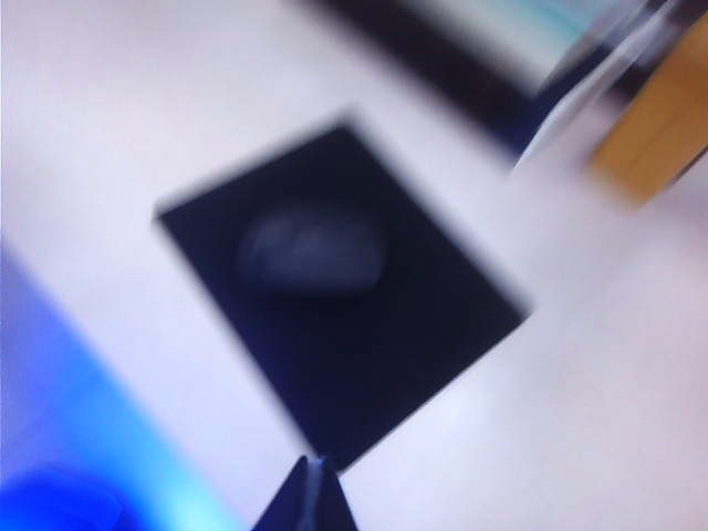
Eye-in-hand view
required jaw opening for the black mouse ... 100 millimetres.
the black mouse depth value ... 331 millimetres.
